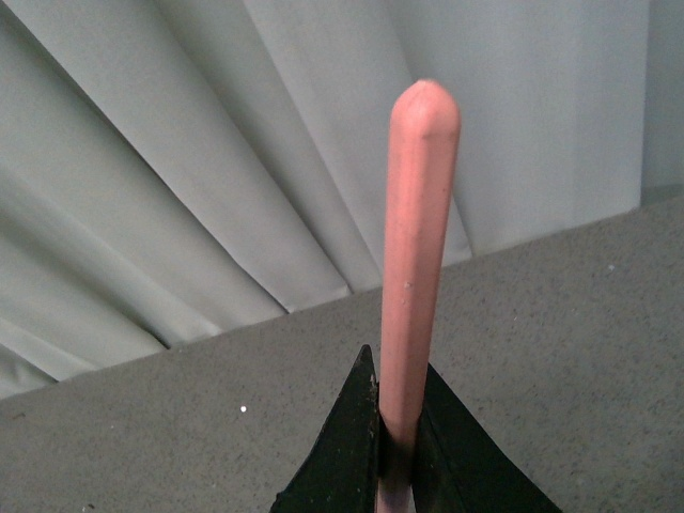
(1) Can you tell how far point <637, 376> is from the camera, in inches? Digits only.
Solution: 12.7
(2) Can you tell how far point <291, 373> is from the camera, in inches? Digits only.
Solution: 18.0
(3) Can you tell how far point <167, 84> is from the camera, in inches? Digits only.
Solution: 11.5
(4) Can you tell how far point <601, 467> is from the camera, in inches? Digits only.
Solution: 11.7
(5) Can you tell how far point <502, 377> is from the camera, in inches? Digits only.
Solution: 14.4
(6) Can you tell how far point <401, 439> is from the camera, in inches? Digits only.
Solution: 3.1
